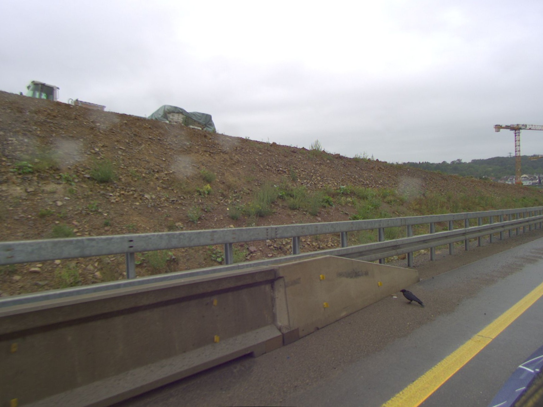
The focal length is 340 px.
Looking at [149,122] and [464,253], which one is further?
[149,122]

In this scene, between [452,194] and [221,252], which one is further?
[452,194]

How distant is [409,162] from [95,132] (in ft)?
86.6

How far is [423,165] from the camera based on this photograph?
31.7m

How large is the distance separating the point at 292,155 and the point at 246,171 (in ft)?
15.9

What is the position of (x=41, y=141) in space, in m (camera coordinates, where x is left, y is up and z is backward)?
(6.69, 1.72, -9.53)

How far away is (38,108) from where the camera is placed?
11.0m

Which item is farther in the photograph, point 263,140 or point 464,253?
point 263,140

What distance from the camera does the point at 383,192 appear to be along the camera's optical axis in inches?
747

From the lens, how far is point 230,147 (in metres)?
15.8

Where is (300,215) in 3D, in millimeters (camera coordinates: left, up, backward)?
(-979, -385, -11507)

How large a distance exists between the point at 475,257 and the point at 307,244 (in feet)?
14.5

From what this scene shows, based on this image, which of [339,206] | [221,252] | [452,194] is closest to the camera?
[221,252]

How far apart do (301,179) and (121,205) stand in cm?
932

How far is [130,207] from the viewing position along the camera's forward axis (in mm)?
8558

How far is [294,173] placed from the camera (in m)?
15.7

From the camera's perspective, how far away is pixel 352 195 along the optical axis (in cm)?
1709

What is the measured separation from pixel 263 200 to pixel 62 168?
6.04 meters

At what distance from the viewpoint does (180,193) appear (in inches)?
411

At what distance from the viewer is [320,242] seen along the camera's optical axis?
10.4 metres

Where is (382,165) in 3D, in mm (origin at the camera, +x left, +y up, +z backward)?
(-8309, 2753, -25472)

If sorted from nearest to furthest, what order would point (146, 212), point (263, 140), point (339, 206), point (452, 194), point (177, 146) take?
point (146, 212), point (177, 146), point (339, 206), point (263, 140), point (452, 194)

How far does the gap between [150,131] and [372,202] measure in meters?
10.5
